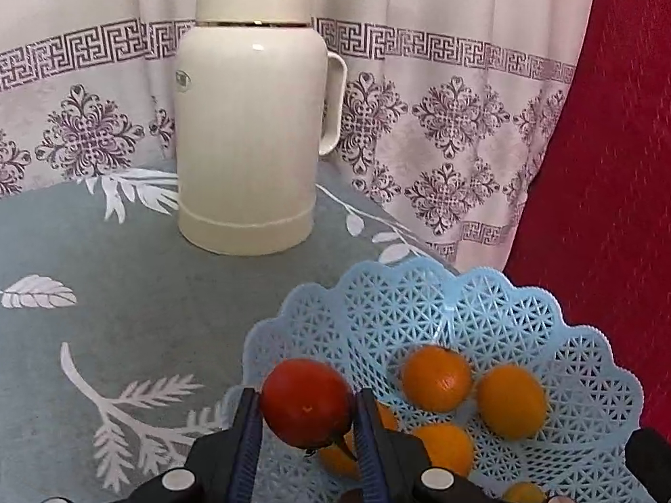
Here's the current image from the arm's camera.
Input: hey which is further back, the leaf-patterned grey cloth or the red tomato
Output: the leaf-patterned grey cloth
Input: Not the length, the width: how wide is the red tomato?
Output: 2.6 cm
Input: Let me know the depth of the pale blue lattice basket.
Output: 24.3 cm
